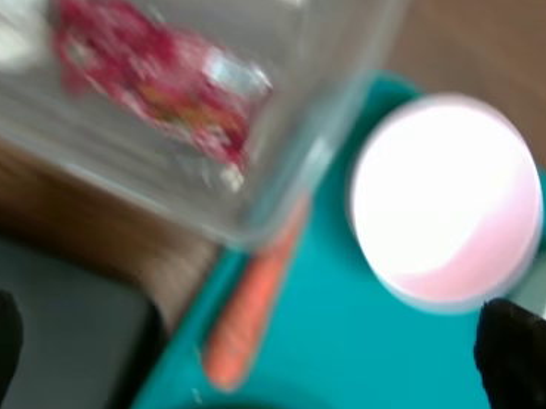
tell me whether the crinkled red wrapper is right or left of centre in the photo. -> left
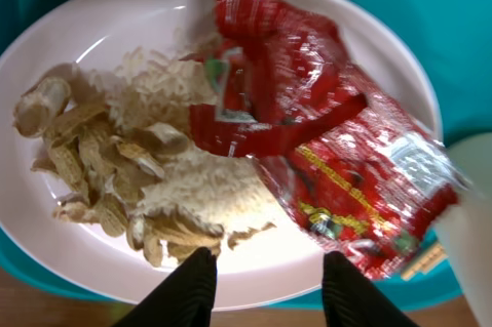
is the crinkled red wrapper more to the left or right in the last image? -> right
